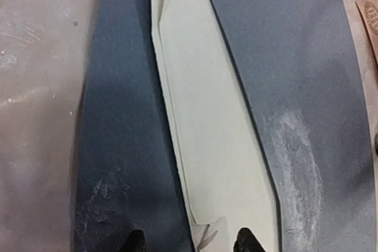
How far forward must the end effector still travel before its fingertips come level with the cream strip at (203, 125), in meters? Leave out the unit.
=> 0.033
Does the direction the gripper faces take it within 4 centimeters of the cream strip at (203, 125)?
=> Yes.
